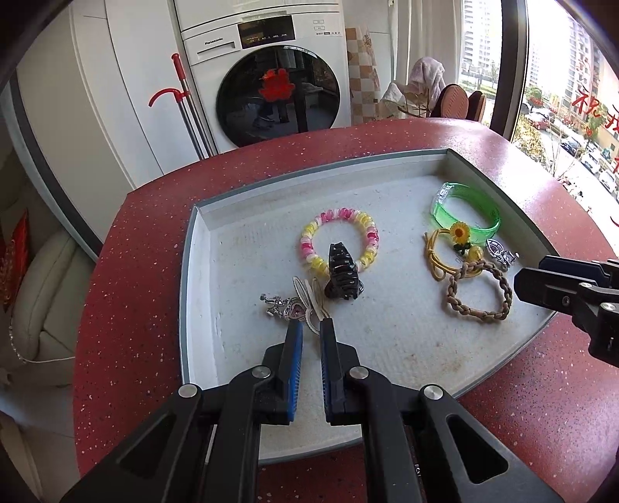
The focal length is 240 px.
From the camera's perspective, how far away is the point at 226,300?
0.175 metres

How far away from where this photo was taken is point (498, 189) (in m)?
0.175

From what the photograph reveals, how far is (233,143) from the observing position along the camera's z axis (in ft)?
2.809

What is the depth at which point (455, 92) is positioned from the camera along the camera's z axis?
47.2 centimetres

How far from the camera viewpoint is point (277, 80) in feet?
2.251

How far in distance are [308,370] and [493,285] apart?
6.10 inches

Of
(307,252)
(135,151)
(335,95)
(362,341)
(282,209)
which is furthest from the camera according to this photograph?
(335,95)

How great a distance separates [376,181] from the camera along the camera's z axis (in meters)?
0.234

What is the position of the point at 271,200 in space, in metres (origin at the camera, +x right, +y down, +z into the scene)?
(-0.039, -0.061, 0.220)

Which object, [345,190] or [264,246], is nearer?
[264,246]

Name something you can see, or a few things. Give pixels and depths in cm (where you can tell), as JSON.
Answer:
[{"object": "silver heart charm", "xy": [288, 308], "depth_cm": 16.0}, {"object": "cream hair tie", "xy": [310, 296]}, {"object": "grey tray", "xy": [201, 271], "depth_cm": 18.1}, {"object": "braided tan bracelet", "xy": [457, 306]}]

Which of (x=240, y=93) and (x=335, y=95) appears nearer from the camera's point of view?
(x=240, y=93)

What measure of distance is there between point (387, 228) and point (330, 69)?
0.898 metres

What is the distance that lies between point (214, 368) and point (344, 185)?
0.654ft

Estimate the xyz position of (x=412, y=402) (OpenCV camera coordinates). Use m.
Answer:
(0.034, 0.047, 0.066)

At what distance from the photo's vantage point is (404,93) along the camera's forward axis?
651mm

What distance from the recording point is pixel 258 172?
0.946 ft

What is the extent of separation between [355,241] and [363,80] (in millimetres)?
1044
